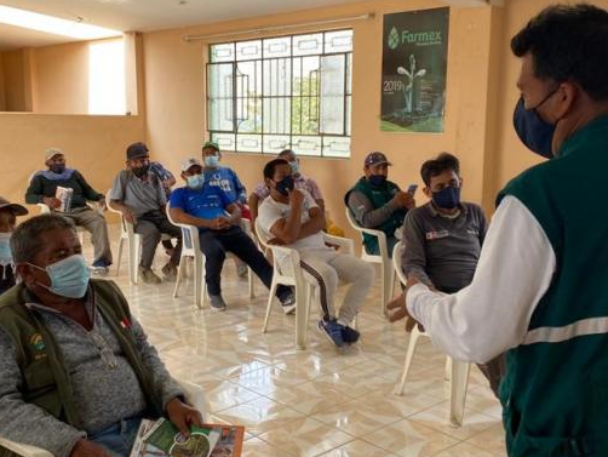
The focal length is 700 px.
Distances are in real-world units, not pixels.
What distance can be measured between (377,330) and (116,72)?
310 inches

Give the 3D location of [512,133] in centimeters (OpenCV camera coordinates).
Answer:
(172, -78, 579)

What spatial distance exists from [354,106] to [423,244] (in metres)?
3.67

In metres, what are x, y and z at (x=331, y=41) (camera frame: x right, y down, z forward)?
(0.28, -1.92, 7.27)

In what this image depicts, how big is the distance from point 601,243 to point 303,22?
6772 millimetres

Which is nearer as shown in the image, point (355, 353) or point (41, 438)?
point (41, 438)

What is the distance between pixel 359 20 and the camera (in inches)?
269

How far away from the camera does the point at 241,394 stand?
3.52 meters

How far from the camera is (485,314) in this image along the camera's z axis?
1051 millimetres

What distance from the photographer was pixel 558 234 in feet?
3.30

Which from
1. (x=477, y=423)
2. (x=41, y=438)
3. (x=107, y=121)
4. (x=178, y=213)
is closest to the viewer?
(x=41, y=438)

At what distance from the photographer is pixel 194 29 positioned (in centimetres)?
874

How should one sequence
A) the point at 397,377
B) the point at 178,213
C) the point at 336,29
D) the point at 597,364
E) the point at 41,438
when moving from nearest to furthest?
1. the point at 597,364
2. the point at 41,438
3. the point at 397,377
4. the point at 178,213
5. the point at 336,29

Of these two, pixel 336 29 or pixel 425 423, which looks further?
pixel 336 29

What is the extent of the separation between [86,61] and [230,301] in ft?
23.5

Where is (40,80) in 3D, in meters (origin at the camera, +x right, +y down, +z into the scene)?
(-4.59, -2.57, 12.21)

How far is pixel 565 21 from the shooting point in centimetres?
110

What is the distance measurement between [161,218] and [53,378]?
470cm

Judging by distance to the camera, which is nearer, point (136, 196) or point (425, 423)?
point (425, 423)

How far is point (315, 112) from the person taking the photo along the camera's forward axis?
7536mm

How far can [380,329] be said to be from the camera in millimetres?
4731

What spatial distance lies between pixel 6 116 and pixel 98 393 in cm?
749

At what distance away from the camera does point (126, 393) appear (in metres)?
1.88
